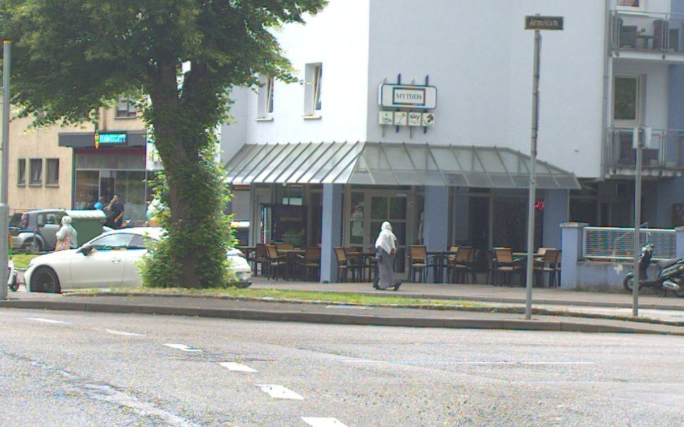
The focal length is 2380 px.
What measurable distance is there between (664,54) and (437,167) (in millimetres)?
6621

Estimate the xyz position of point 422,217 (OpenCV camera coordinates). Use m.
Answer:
(2.08, 0.10, 61.15)

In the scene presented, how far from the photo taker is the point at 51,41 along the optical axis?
38025 millimetres

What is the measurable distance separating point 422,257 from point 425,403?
151ft

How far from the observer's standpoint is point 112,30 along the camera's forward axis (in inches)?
1510

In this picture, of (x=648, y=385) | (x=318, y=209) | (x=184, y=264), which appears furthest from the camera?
(x=318, y=209)

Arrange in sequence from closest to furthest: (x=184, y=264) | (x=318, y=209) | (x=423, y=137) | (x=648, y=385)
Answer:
1. (x=648, y=385)
2. (x=184, y=264)
3. (x=423, y=137)
4. (x=318, y=209)

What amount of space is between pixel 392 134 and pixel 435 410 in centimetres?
3866

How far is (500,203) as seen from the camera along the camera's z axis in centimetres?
6584

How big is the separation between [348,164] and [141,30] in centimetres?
2083

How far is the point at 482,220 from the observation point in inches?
2584

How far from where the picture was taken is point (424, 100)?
5666 cm

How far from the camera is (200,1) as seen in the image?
120 ft

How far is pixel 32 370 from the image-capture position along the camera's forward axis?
20.8 metres

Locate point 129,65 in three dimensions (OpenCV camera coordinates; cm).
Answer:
(-345, -239, 3863)

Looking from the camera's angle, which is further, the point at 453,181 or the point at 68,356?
the point at 453,181

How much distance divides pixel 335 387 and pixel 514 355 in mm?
6199

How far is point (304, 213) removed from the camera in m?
63.2

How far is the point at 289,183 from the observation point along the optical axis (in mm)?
66762

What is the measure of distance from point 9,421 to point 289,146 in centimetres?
4522

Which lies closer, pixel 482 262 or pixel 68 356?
pixel 68 356

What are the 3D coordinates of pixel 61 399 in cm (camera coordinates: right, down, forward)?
(-211, 139, 1788)
